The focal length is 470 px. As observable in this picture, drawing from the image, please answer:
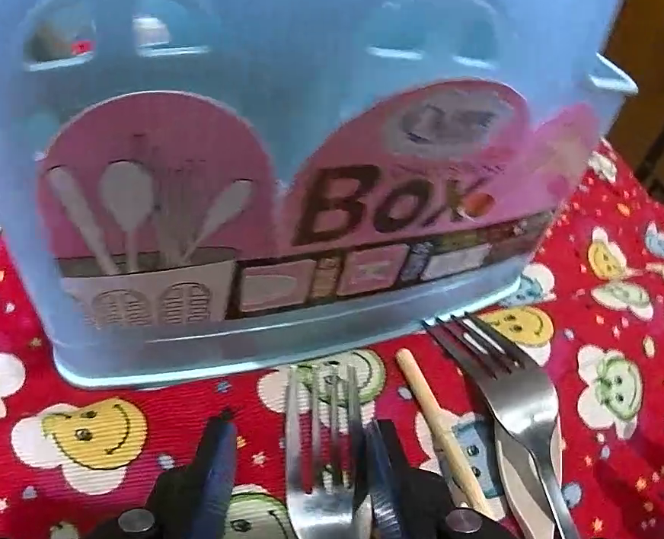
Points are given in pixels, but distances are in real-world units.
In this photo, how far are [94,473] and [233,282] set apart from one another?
0.062m

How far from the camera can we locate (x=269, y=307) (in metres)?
0.129

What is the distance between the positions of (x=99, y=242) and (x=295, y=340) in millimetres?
70

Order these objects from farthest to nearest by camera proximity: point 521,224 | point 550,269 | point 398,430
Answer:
1. point 550,269
2. point 521,224
3. point 398,430

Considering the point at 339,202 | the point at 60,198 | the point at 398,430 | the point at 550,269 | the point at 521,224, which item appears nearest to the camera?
the point at 60,198

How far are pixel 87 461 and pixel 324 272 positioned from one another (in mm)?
81

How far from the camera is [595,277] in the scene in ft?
0.723

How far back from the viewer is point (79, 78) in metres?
0.067

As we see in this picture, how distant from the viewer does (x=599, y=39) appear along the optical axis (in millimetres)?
97

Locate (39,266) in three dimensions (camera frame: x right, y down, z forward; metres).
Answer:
(-0.068, -0.002, 0.095)

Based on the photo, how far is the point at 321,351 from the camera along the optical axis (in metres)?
0.149

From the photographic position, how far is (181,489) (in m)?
0.083

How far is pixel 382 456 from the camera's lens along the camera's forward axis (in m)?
0.101

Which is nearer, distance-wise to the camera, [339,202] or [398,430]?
[339,202]

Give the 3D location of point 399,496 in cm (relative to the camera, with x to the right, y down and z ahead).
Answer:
(1.4, 4.5, 8.5)

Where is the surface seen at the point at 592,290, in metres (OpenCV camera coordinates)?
(0.121, 0.007, 0.195)

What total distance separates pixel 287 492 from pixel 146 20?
108mm

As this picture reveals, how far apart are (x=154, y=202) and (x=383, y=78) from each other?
5.1 cm

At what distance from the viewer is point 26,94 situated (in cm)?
6.5

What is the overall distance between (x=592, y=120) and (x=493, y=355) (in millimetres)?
84

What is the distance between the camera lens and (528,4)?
8.2cm

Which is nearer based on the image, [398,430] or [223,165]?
[223,165]

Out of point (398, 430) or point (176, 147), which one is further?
point (398, 430)
